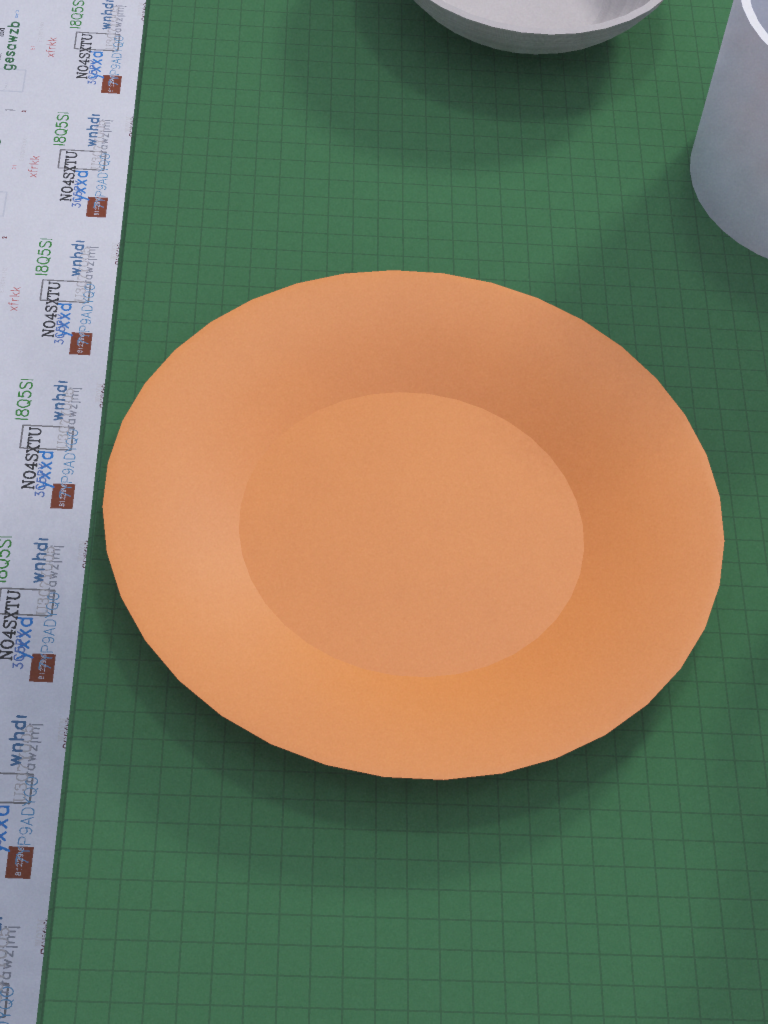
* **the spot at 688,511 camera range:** 596 mm
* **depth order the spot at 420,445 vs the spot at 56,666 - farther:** the spot at 56,666
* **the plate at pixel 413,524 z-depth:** 600 mm
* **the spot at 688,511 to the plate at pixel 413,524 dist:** 84 mm
